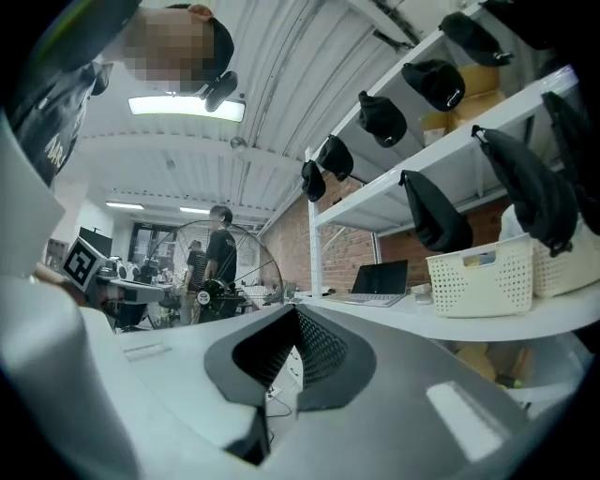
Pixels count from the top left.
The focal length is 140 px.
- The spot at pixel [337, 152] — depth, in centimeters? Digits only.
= 52.3
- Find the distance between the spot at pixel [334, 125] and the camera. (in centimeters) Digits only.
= 147.0
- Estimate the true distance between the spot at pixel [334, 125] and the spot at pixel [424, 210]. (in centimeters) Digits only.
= 179.0
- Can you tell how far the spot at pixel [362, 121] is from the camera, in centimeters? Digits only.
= 38.6
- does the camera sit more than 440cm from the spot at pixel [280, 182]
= No.
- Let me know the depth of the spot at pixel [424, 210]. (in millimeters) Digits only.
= 271
